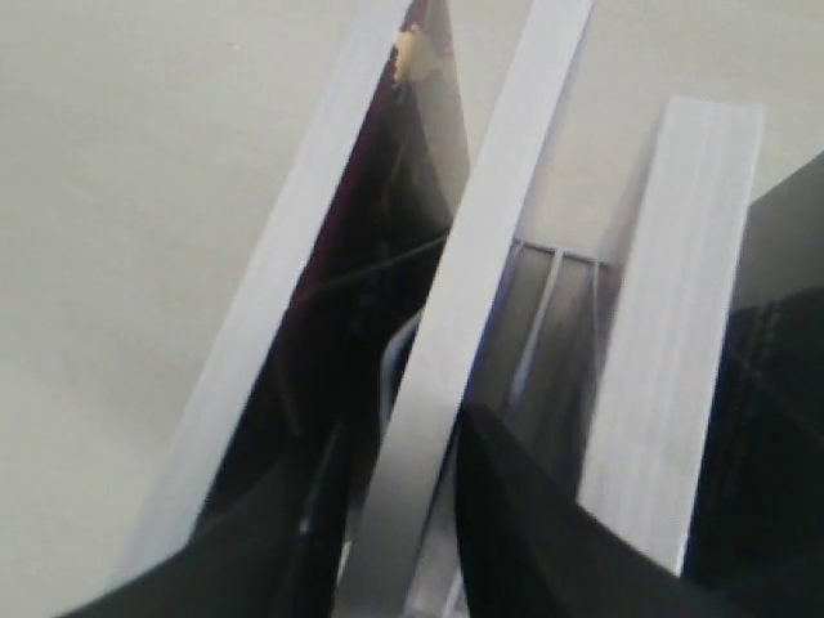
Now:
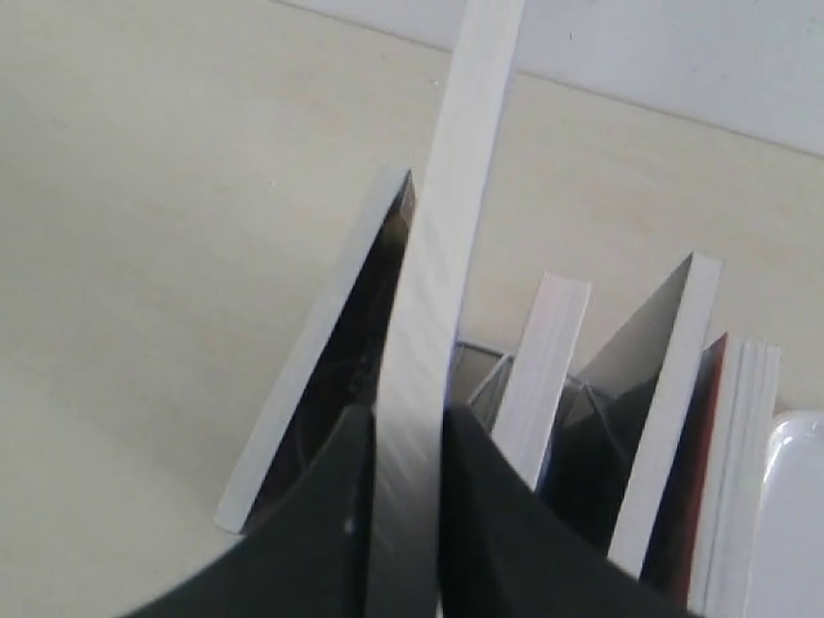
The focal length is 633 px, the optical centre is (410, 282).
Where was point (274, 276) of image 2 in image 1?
[244, 166]
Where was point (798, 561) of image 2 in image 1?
out of view
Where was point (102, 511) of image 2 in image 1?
[54, 473]
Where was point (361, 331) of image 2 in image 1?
[364, 233]
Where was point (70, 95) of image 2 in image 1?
out of view
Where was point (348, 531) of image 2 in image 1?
on the gripper
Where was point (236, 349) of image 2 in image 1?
[203, 263]
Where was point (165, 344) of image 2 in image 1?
[112, 261]
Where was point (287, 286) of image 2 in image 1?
[261, 178]
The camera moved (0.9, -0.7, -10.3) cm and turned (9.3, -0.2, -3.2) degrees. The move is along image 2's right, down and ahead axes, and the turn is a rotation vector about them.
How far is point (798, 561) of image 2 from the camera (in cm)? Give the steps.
Same point in image 1: out of view, so can't triangulate
Depth by eye ≈ 36.4 cm
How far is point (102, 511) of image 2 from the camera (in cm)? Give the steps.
Same point in image 1: (54, 473)
Lens distortion: small
Without the rotation = (54, 473) rotated by (-9.3, 0.2, 3.2) degrees = (21, 569)
Disparity in x = 21 − 102 = -81 px
Pixels from centre = 21 − 410 = -389 px
Depth = (focal length × move right − pixels from centre × move ahead) / disparity = (633 × 0.9 − (-389) × (-10.3)) / (-81) = (569.7 − 4006.7) / (-81) = -3437 / (-81) = 42.4 cm
